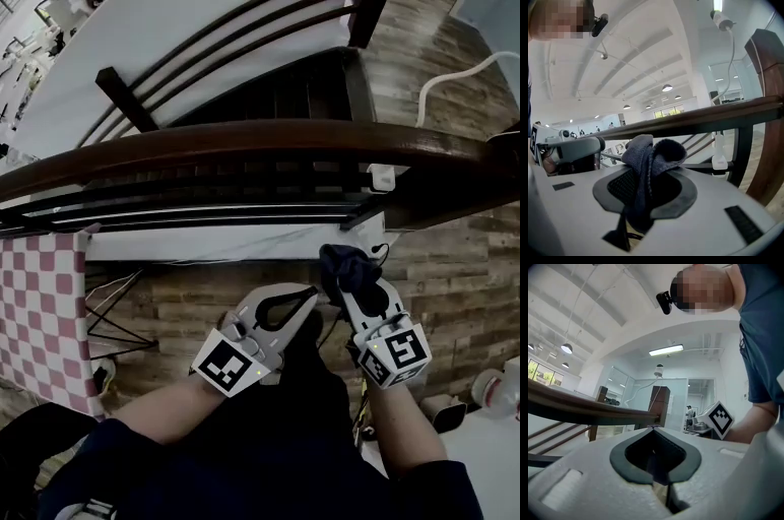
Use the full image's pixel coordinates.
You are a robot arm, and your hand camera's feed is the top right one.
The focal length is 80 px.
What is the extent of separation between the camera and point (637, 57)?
7.923 feet

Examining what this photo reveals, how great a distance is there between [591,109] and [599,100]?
0.884 meters

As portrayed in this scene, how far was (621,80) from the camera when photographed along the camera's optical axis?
371.1 cm

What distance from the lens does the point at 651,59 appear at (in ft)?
8.821

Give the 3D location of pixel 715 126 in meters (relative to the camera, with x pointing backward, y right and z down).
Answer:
(-0.192, 0.173, -0.003)

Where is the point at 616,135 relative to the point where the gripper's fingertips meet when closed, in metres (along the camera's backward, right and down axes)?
(-0.279, -0.202, -0.010)

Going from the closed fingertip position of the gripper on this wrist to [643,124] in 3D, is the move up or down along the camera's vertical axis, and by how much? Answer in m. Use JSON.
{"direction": "up", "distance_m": 0.065}

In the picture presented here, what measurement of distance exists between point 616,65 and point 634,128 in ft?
13.084

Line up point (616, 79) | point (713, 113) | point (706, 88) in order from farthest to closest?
1. point (616, 79)
2. point (706, 88)
3. point (713, 113)

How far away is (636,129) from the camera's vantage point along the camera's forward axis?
1.079ft

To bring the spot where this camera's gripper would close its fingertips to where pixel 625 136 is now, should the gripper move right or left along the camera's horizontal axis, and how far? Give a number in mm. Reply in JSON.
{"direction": "left", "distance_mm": 134}

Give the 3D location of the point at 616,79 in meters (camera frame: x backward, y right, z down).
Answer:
(-3.388, -2.136, -2.703)

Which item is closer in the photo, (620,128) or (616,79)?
(620,128)

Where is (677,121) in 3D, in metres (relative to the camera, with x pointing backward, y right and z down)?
(-0.246, 0.070, -0.020)

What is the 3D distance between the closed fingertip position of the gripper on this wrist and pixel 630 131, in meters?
0.255

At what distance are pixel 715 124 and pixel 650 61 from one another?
4070 millimetres

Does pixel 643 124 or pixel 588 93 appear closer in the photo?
pixel 643 124

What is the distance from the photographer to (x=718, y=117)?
0.580 feet

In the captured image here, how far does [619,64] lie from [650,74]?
1712mm

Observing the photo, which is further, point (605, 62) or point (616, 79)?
point (616, 79)

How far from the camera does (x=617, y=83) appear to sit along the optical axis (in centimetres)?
385.4

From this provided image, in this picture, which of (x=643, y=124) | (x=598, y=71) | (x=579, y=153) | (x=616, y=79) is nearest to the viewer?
(x=579, y=153)

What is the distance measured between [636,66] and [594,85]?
104.40 inches

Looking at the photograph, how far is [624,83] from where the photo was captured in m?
4.096

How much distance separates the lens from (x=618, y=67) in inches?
106.11

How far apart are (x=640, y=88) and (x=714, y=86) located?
4.718 metres

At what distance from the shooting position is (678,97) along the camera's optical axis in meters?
5.748
